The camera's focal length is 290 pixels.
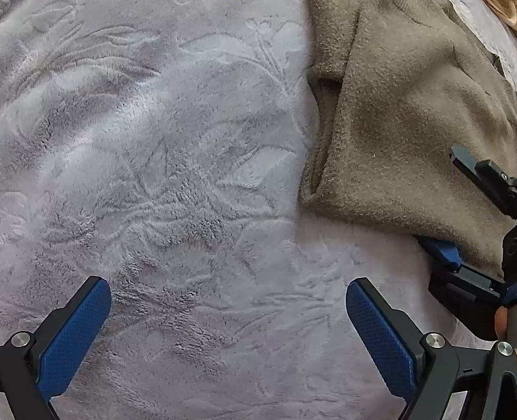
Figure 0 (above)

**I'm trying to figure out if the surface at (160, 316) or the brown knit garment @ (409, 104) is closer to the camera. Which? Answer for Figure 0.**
surface at (160, 316)

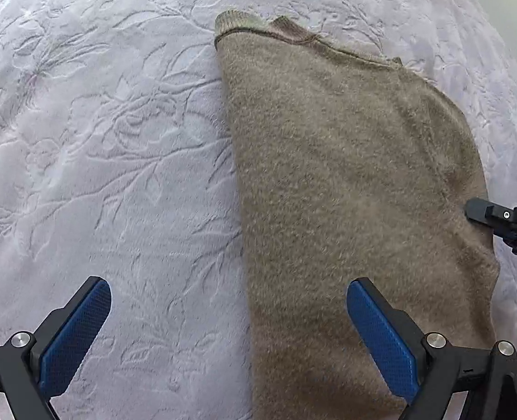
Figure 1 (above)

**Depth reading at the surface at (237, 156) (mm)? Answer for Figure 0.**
151

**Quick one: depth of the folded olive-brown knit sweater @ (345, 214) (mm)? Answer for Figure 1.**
162

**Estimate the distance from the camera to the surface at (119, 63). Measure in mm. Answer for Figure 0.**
128

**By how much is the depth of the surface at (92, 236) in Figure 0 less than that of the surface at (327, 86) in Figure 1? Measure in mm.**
67

